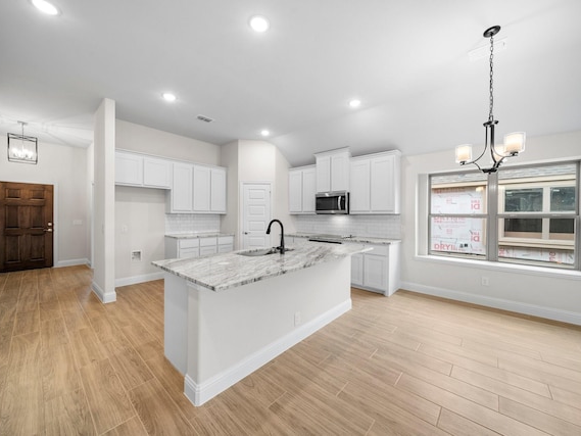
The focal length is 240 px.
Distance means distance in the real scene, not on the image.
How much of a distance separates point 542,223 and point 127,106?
21.7 feet

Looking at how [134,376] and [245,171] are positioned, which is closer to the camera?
[134,376]

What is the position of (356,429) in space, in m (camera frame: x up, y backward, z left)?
(-1.35, -1.55, -0.43)

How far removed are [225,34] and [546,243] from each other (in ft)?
16.8

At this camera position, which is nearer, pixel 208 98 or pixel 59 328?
pixel 59 328

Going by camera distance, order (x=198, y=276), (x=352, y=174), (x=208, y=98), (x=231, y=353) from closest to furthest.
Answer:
(x=198, y=276)
(x=231, y=353)
(x=208, y=98)
(x=352, y=174)

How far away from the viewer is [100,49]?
2517 millimetres

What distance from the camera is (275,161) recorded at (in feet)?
18.4

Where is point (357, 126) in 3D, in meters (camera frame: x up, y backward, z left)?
(1.62, -4.26, -1.19)

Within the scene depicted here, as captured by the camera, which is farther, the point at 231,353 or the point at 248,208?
the point at 248,208

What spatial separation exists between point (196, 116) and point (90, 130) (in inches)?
104

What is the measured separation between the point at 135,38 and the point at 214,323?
2.70m

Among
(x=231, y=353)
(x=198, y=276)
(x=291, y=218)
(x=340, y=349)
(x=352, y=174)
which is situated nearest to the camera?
(x=198, y=276)

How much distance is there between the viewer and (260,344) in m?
2.20

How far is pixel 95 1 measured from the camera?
1.94 metres

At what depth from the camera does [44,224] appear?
5.91 m

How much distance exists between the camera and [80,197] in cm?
637

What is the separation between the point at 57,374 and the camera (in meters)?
2.07

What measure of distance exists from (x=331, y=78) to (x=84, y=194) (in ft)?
22.5

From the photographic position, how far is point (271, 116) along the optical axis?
419 cm

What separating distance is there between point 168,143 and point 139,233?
1.91 metres

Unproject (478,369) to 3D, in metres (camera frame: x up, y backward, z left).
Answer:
(-1.36, -2.15, -1.69)

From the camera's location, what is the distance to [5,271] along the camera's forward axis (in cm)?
541
